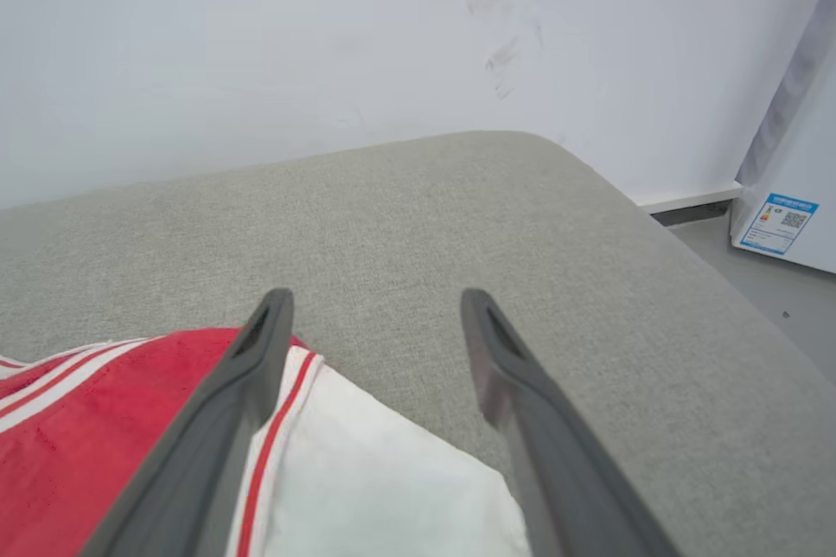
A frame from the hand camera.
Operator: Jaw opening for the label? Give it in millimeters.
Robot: approximately 78mm
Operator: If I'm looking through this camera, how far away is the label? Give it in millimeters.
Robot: approximately 691mm
